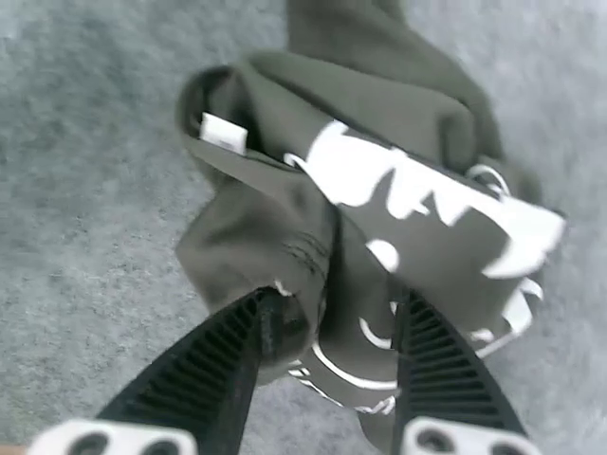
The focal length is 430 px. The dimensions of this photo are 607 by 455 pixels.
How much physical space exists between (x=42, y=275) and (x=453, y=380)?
191mm

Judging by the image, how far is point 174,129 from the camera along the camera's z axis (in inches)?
7.11

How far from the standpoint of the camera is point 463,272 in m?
0.131

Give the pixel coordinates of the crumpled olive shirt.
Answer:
(379, 115)

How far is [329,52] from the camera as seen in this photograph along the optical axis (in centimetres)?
17.2

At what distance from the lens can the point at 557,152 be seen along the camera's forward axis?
19.6 centimetres

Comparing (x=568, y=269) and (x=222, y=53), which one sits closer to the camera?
(x=222, y=53)

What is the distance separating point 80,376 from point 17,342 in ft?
0.113

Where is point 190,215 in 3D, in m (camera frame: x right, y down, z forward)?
(-0.055, -0.006, 0.195)

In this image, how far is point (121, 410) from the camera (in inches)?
3.14

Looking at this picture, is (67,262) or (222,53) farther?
(67,262)

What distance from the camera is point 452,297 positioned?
0.134 m

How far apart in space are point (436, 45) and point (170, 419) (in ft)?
0.543

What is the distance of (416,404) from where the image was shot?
0.085m

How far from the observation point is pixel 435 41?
0.176 m

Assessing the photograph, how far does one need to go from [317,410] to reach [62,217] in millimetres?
164

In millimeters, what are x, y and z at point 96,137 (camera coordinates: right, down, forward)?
(-91, -38, 180)

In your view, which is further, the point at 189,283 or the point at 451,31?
the point at 189,283
